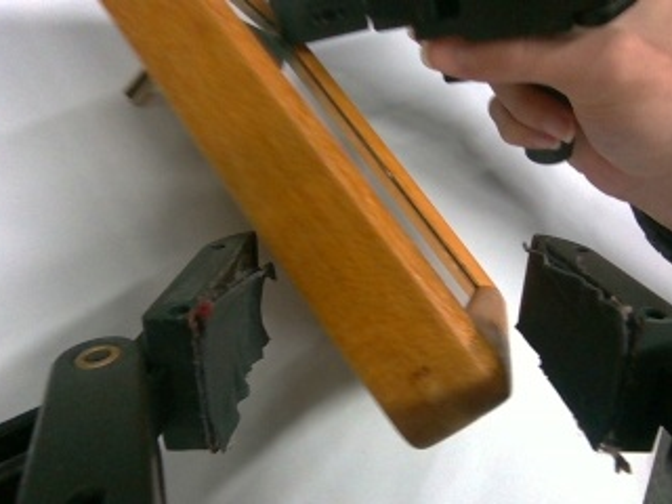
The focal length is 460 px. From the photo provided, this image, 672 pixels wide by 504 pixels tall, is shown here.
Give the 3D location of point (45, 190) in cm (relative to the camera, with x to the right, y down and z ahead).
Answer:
(-9.5, -2.0, 15.1)

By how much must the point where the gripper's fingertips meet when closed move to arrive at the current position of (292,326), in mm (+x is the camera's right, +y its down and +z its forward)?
(-29, 24, 51)

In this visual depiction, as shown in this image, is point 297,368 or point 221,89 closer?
point 221,89

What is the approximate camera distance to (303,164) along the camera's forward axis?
0.304ft

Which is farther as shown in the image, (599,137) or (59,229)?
(599,137)

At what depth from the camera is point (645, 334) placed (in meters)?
0.067

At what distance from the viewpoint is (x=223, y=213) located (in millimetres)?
175

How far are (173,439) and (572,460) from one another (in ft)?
0.564

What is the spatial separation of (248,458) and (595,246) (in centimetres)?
23.8

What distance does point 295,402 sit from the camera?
0.491 ft

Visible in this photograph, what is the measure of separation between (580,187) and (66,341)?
30.3 centimetres

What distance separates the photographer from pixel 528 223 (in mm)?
256

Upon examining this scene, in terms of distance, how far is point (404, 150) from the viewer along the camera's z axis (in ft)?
0.788

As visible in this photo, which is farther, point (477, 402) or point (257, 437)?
point (257, 437)

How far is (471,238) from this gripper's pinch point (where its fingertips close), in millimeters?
130

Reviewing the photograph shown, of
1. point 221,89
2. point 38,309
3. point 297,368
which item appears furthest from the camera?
point 297,368

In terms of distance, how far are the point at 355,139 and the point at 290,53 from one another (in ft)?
0.151

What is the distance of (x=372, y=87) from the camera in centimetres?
25.6

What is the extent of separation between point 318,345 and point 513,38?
12.7 cm

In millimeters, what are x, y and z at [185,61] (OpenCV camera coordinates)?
(-32, -41, 99)

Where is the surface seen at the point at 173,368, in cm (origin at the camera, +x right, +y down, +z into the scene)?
(-2.5, 1.8, 7.1)

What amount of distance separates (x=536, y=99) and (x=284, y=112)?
13.7 cm

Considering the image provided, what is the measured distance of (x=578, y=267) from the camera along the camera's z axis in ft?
0.276

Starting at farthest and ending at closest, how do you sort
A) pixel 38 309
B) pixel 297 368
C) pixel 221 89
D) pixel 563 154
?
pixel 563 154 → pixel 297 368 → pixel 38 309 → pixel 221 89

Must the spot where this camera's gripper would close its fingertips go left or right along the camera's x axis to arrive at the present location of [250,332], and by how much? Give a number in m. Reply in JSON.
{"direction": "left", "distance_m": 0.031}

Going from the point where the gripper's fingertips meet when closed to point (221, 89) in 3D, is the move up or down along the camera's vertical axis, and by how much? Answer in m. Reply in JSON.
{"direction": "up", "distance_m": 0.036}

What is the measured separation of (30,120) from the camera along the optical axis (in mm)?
161
